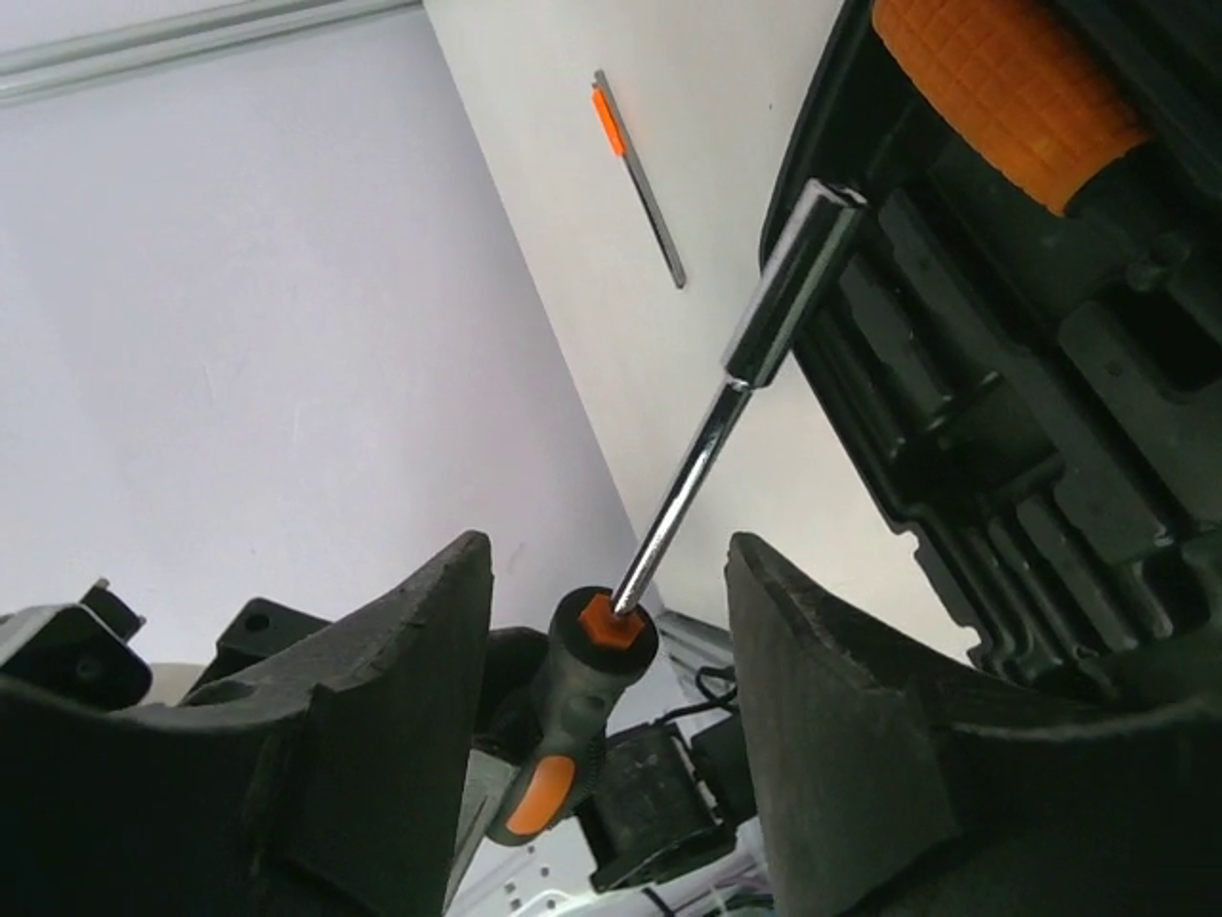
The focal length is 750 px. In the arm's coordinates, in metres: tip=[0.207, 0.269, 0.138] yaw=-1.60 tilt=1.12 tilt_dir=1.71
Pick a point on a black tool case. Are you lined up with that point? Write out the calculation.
Black tool case: pixel (1072, 472)
Spot straight below the gripper: (1025, 352)
Offset right in the picture ≈ 0.027 m
Offset up in the picture ≈ -0.014 m
Picture right, in the arm's axes = (cos(yaw), sin(yaw)) = (cos(-1.60), sin(-1.60)) = (-0.029, -1.000)
Picture up, in the arm's axes = (-sin(yaw), cos(yaw)) = (1.000, -0.029)
Move = offset right × picture right + offset up × picture up = 0.027 × (-0.029, -1.000) + (-0.014) × (1.000, -0.029) = (-0.015, -0.027) m
Goal = tip + move = (0.207, 0.269) + (-0.015, -0.027) = (0.192, 0.242) m
Distance to move = √((-0.015)² + (-0.027)²) = 0.031 m
Lined up (within 0.02 m)? 0.031 ≥ 0.02, so no
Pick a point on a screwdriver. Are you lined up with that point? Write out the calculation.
Screwdriver: pixel (600, 635)
Spot straight below the gripper: (1025, 352)
Offset right in the picture ≈ 0.010 m (measured parallel to the ground, though from here the point appears left of the landing spot)
Offset up in the picture ≈ -0.024 m
Picture right, in the arm's axes = (cos(yaw), sin(yaw)) = (cos(-1.60), sin(-1.60)) = (-0.029, -1.000)
Picture up, in the arm's axes = (-sin(yaw), cos(yaw)) = (1.000, -0.029)
Move = offset right × picture right + offset up × picture up = 0.010 × (-0.029, -1.000) + (-0.024) × (1.000, -0.029) = (-0.024, -0.009) m
Goal = tip + move = (0.207, 0.269) + (-0.024, -0.009) = (0.183, 0.260) m
Distance to move = √((-0.024)² + (-0.009)²) = 0.026 m
Lined up (within 0.02 m)? 0.026 ≥ 0.02, so no
